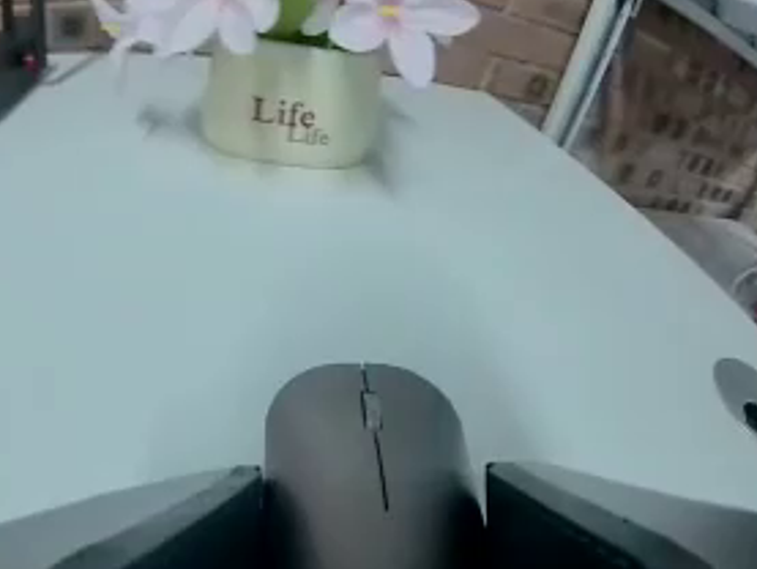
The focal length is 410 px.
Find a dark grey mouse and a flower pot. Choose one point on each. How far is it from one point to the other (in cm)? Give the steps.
Dark grey mouse: at (370, 504), depth ≈ 10.0 cm
Flower pot: at (301, 105), depth ≈ 24.3 cm
Difference in the image plane ≈ 16.7 cm
Depth difference = 24.3 - 10.0 = 14.3 cm
Distance = √(difference in the image plane² + depth difference²) = √(16.7² + 14.3²) = 22.0 cm
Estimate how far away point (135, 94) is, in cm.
32.2
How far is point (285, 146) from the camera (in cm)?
25.6
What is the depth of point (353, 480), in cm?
10.3
